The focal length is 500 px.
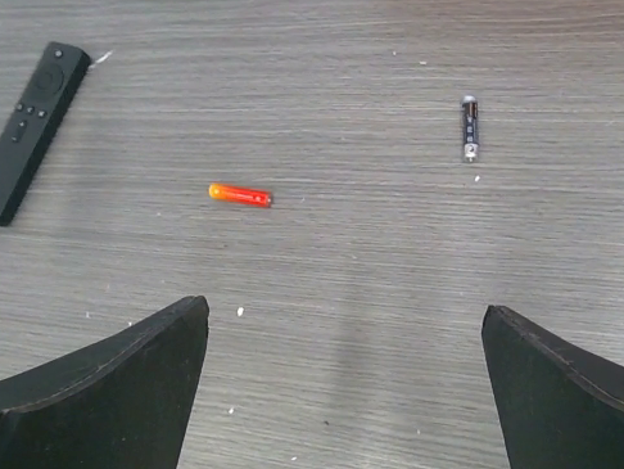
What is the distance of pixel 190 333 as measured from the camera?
13.9 cm

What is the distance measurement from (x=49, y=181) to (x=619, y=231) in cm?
39.7

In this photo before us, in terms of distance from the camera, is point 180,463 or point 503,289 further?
point 180,463

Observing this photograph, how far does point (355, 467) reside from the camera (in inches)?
11.18

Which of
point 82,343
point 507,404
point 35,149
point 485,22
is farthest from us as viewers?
point 35,149

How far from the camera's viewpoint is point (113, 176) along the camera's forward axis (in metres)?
0.383

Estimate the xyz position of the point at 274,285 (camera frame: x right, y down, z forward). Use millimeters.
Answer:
(-24, 33, 326)

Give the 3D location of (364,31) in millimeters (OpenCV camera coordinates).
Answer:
(37, -142, 356)

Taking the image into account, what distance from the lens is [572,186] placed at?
0.950 ft

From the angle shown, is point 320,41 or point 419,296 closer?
point 419,296

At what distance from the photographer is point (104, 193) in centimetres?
38.1

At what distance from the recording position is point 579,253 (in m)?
0.279

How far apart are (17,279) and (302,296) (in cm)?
21.9

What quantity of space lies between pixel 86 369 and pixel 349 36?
12.52 inches

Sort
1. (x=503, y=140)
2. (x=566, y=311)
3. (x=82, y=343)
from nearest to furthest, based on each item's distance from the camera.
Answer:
1. (x=566, y=311)
2. (x=503, y=140)
3. (x=82, y=343)

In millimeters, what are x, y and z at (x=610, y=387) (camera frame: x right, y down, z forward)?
(51, 26, 81)

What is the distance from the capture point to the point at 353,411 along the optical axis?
0.292 meters

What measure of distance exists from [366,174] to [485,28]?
0.414ft

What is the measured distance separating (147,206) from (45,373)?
0.943ft

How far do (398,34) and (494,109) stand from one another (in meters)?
0.088

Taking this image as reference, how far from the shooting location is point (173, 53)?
15.62 inches

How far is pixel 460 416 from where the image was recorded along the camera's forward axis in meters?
0.275

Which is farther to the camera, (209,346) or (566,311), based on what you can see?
(209,346)
